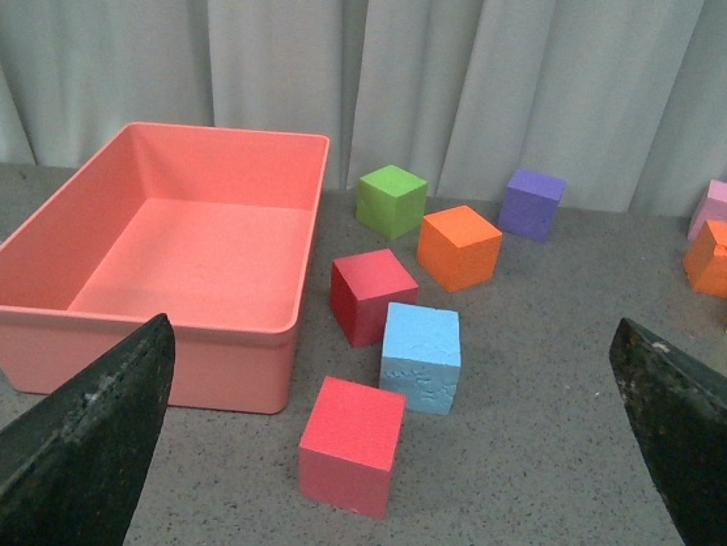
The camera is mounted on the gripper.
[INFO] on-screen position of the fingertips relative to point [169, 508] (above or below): above
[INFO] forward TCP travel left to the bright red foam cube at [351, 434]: 6 in
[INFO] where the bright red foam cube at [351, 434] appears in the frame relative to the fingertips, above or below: below
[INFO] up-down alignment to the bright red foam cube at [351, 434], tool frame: down: 8 in
